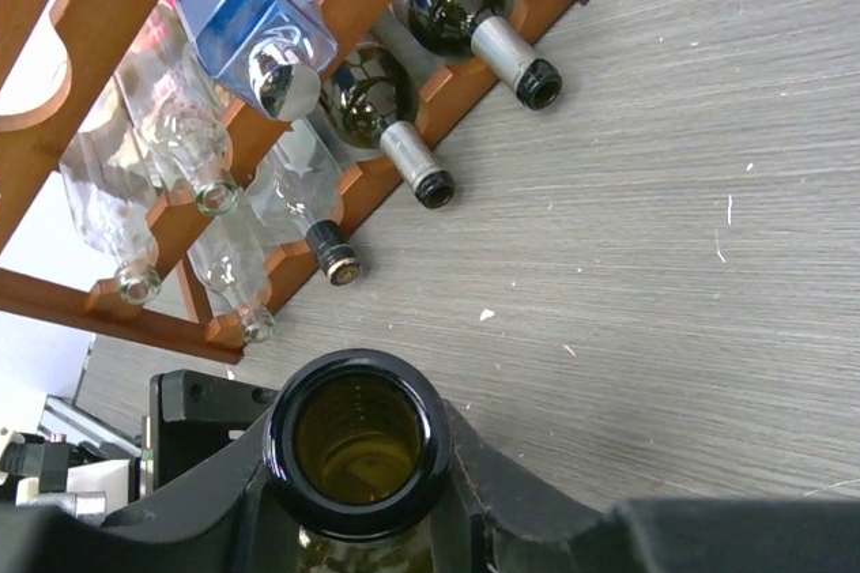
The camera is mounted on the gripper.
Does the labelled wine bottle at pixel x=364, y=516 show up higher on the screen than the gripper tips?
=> no
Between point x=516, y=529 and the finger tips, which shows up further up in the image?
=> the finger tips
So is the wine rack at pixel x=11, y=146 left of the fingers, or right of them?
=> left
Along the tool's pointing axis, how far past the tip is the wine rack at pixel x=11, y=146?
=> 0.218 metres
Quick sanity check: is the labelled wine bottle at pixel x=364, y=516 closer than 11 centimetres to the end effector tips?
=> yes
